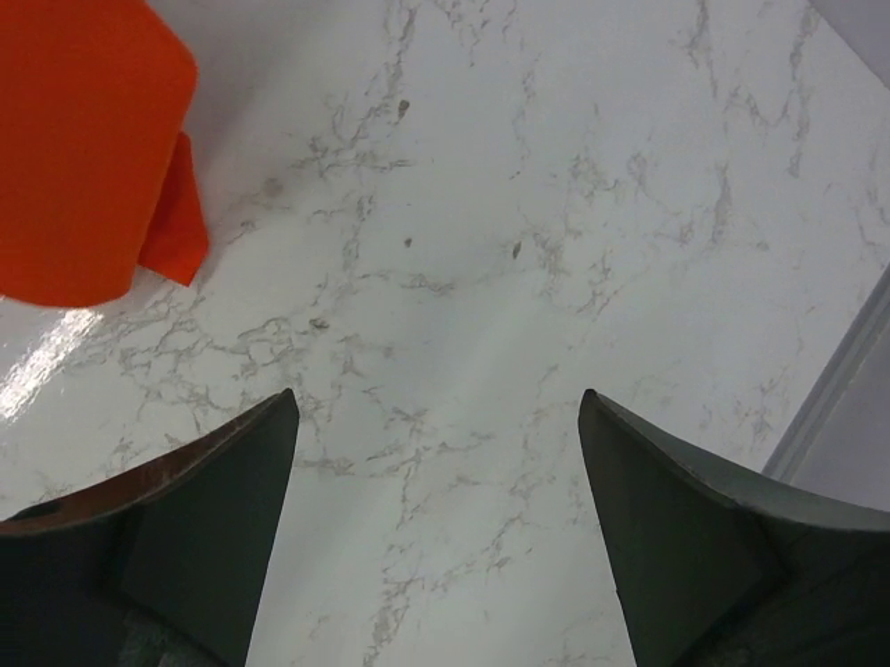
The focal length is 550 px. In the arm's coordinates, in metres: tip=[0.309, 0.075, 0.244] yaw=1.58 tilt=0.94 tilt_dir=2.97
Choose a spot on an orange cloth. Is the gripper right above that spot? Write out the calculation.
Orange cloth: pixel (98, 77)
Where the gripper would land: (358, 383)
Offset right in the image ≈ -0.117 m
Offset up in the image ≈ 0.129 m
Image right, in the arm's axes = (cos(yaw), sin(yaw)) = (cos(1.58), sin(1.58)) = (-0.009, 1.000)
Image up, in the arm's axes = (-sin(yaw), cos(yaw)) = (-1.000, -0.009)
Move = offset right × image right + offset up × image up = -0.117 × (-0.009, 1.000) + 0.129 × (-1.000, -0.009) = (-0.128, -0.118) m
New position = tip + move = (0.309, 0.075) + (-0.128, -0.118) = (0.181, -0.043) m
Length of the move = √((-0.128)² + (-0.118)²) = 0.174 m
Lined up (within 0.02 m)? 0.174 ≥ 0.02, so no
